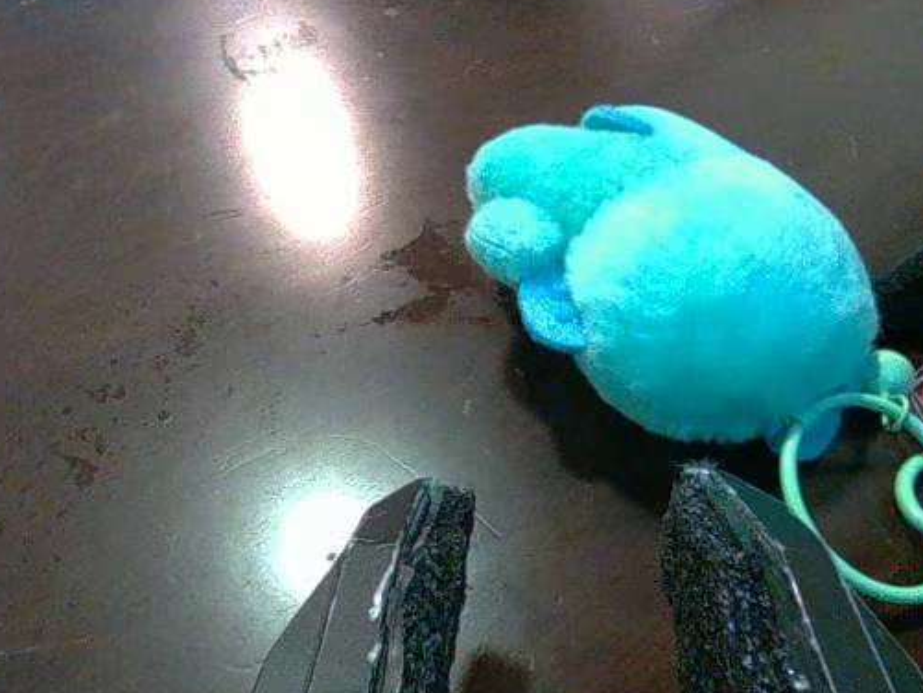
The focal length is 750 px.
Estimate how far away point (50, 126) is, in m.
0.242
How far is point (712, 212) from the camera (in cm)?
13.6
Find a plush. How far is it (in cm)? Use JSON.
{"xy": [664, 257], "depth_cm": 13.5}
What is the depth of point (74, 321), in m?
0.183
